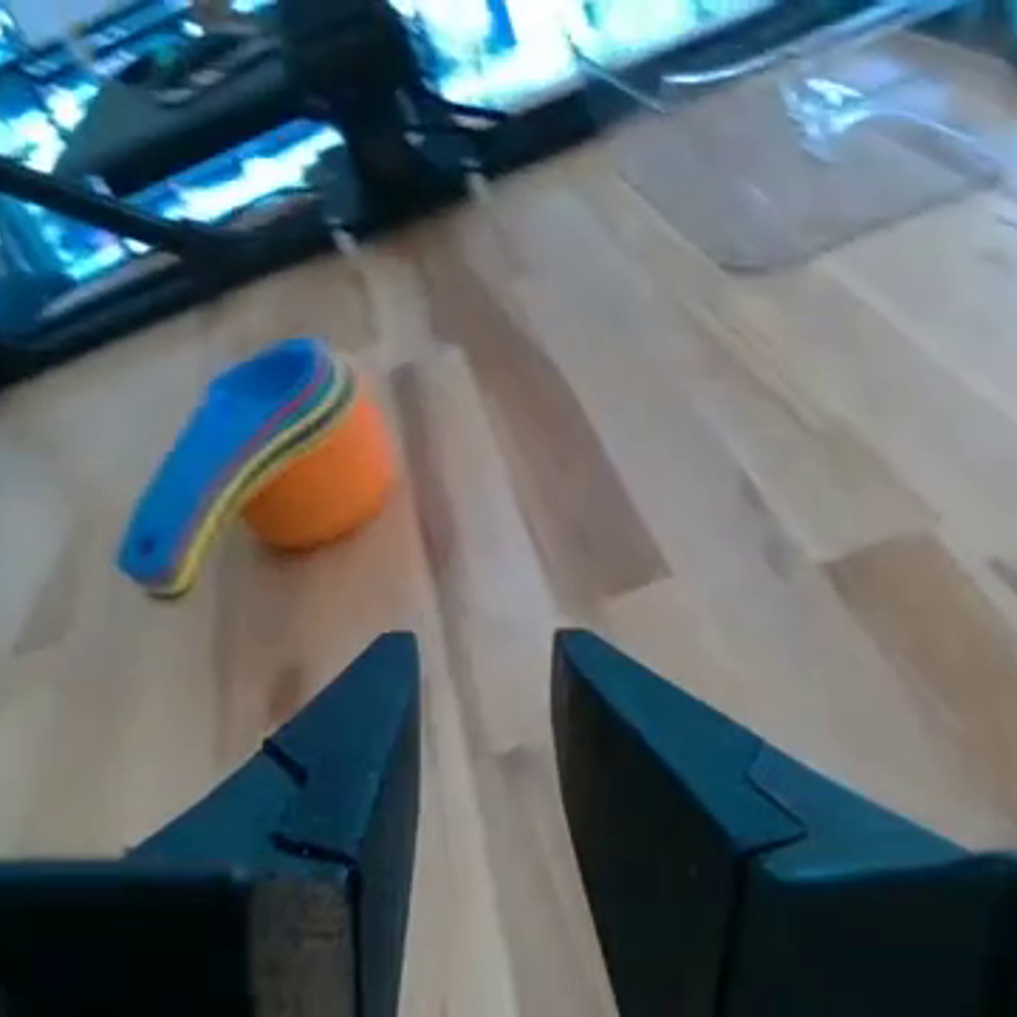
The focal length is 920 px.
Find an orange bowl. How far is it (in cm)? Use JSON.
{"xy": [323, 495], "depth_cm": 40.4}
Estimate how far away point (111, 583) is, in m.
0.467
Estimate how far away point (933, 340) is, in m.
0.376
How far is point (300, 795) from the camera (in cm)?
6.5
